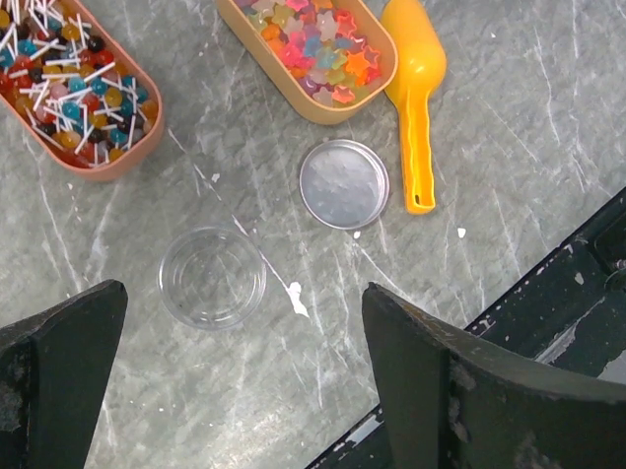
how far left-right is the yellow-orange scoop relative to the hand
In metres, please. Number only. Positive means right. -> +0.152
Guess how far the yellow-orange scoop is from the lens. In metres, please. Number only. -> 0.389
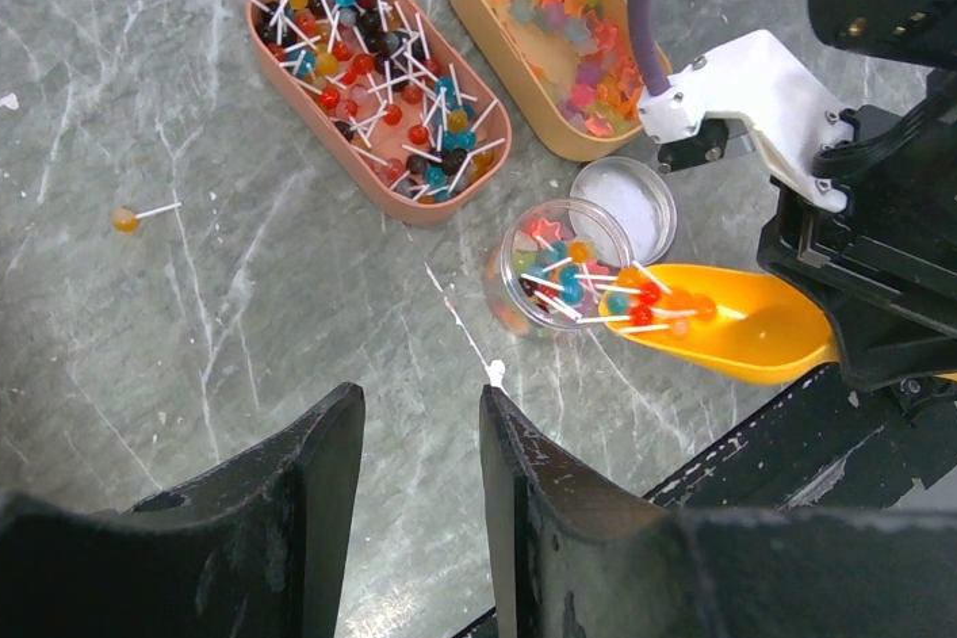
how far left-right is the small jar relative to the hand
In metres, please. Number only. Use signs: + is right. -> +0.103
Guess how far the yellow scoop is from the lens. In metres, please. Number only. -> 0.302
